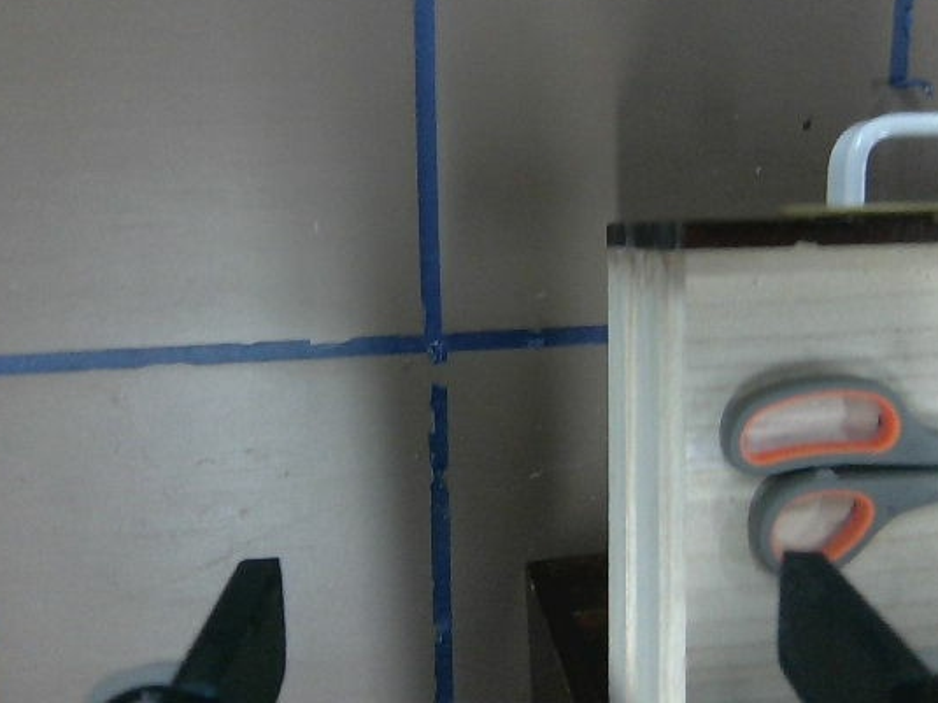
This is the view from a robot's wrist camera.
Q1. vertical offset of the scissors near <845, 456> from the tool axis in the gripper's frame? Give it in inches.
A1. down by 1.0 inches

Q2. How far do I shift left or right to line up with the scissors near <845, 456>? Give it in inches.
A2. right by 5.3 inches

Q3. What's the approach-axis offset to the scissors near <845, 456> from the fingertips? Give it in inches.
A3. 6.1 inches

